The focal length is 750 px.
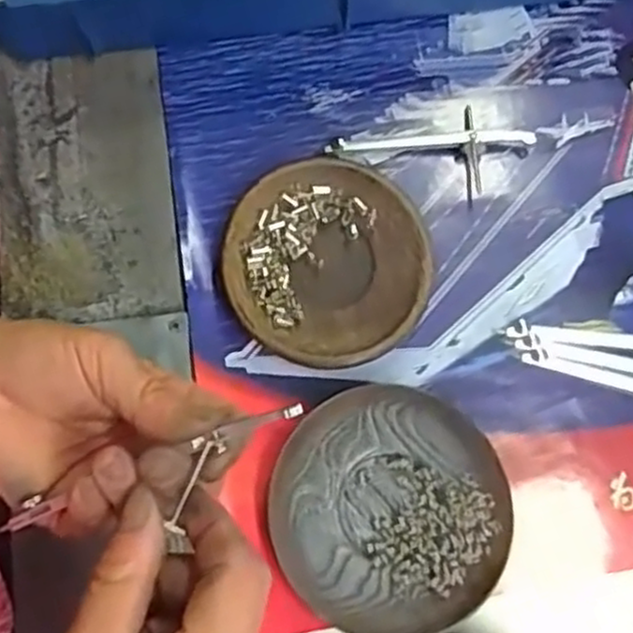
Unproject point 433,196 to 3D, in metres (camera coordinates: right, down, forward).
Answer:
(0.068, -0.070, 0.427)

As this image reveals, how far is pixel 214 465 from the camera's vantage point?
0.28 meters

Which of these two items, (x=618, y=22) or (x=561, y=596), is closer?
(x=561, y=596)

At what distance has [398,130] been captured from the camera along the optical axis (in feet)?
1.42

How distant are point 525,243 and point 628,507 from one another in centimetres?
14.8

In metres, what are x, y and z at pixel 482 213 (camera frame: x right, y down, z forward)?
(0.096, -0.059, 0.426)

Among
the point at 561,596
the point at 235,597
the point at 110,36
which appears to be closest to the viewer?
the point at 235,597

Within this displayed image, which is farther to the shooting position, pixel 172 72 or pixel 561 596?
pixel 172 72

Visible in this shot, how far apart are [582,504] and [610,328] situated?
0.311ft

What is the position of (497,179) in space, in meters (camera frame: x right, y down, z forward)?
(0.106, -0.080, 0.429)

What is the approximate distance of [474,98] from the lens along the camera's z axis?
1.439 feet

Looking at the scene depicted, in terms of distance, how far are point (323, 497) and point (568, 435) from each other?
0.436ft

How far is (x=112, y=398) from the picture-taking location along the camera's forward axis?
284mm

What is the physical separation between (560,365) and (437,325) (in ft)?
0.22

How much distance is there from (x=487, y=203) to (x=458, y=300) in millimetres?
61

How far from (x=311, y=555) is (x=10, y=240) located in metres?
0.24

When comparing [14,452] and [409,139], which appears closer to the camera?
[14,452]

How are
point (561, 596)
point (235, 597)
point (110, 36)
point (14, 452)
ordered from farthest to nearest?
point (110, 36)
point (561, 596)
point (14, 452)
point (235, 597)

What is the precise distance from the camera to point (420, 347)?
407 millimetres

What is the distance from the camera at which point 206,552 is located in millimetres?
250

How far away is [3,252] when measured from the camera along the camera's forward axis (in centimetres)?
41.8

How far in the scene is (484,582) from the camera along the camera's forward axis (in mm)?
369

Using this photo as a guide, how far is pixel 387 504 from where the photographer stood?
1.254ft
